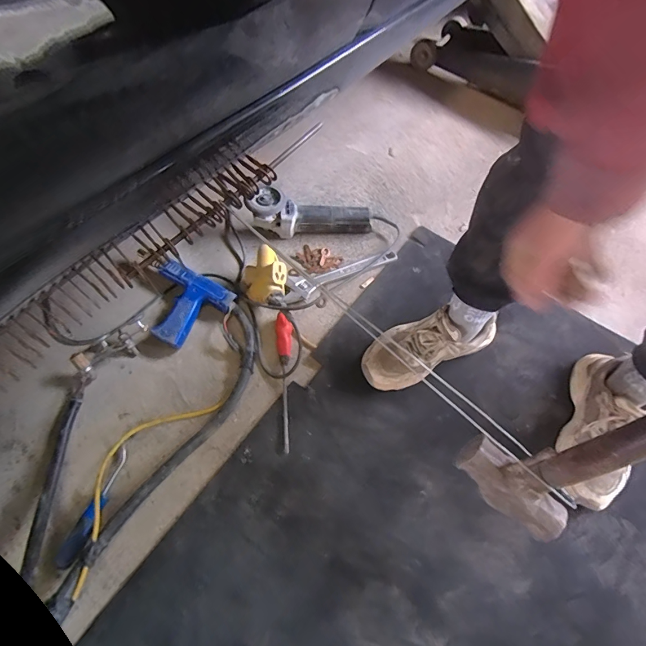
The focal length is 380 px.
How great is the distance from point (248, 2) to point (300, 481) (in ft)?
2.029

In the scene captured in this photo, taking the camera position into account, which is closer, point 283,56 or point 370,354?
point 283,56

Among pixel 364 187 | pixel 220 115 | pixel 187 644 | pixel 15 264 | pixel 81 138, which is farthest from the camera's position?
pixel 364 187

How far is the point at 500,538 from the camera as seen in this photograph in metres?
0.603

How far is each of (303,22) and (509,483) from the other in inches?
22.91

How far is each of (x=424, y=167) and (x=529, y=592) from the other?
37.68 inches

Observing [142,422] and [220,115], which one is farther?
[142,422]

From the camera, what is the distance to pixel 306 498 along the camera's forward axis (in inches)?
24.11

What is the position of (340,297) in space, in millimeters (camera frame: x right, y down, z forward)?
(38, -53, 801)

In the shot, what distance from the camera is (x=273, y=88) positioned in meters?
0.457

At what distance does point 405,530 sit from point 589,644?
0.946ft

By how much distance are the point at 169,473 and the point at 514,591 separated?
1.852 feet

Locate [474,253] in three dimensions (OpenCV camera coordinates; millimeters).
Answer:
(211, -97, 529)

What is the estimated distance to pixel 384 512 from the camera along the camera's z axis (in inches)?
24.15

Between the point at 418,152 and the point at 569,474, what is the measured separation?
3.041 ft

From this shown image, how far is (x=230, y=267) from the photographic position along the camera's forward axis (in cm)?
84.6

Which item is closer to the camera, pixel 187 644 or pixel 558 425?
pixel 187 644

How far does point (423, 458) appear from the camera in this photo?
2.162 ft

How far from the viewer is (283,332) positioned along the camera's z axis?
732mm

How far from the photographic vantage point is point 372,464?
649 millimetres

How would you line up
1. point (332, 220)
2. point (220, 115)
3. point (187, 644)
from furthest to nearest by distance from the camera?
point (332, 220)
point (187, 644)
point (220, 115)

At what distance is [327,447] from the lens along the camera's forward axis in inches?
25.76

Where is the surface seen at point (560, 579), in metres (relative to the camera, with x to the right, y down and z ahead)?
(0.362, 0.392, 0.580)
